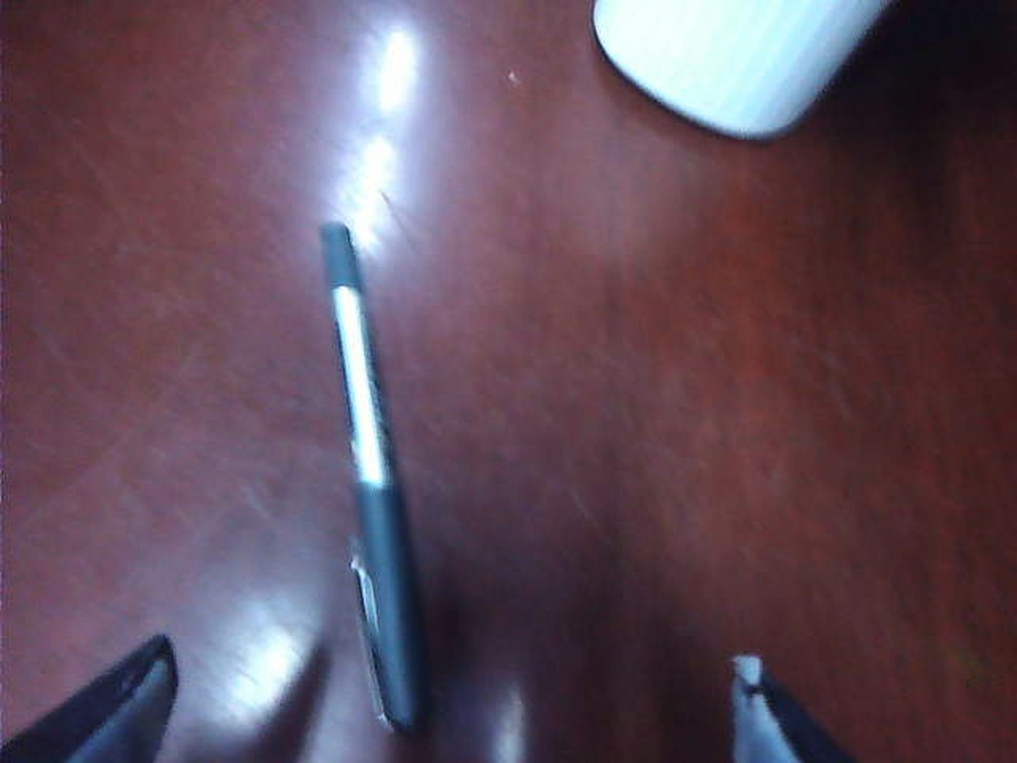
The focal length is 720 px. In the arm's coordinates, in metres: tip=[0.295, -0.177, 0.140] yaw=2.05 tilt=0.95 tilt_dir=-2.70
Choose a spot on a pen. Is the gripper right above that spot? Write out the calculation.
Pen: at (383, 555)
Going straight down, the gripper lands at: (460, 697)
Error right in the picture ≈ -0.021 m
Error up in the picture ≈ 0.033 m
Picture right, in the arm's axes = (cos(yaw), sin(yaw)) = (cos(2.05), sin(2.05)) = (-0.461, 0.887)
Picture up, in the arm's axes = (-sin(yaw), cos(yaw)) = (-0.887, -0.461)
Move = error right · picture right + error up · picture up = -0.021 · (-0.461, 0.887) + 0.033 · (-0.887, -0.461) = (-0.020, -0.034) m
New position = tip + move = (0.295, -0.177) + (-0.020, -0.034) = (0.275, -0.211) m
Distance to move = √((-0.020)² + (-0.034)²) = 0.039 m
Lined up (within 0.02 m)? 0.039 ≥ 0.02, so no
